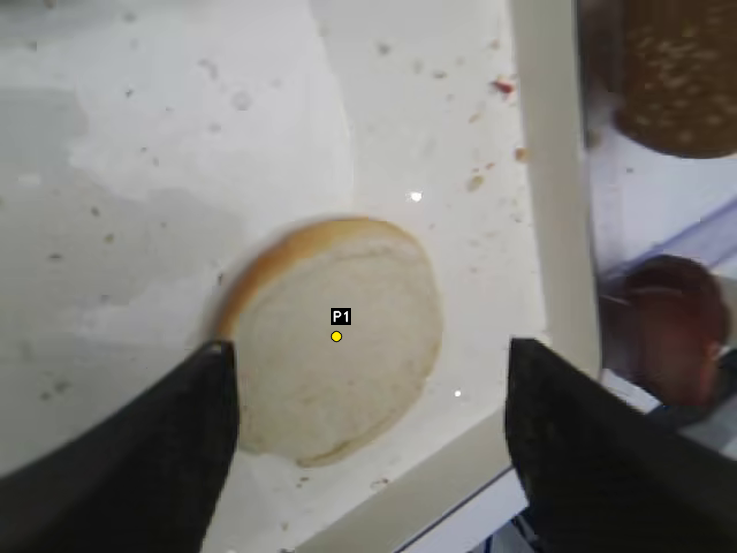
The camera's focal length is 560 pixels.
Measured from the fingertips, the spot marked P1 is 3.9 inches away.
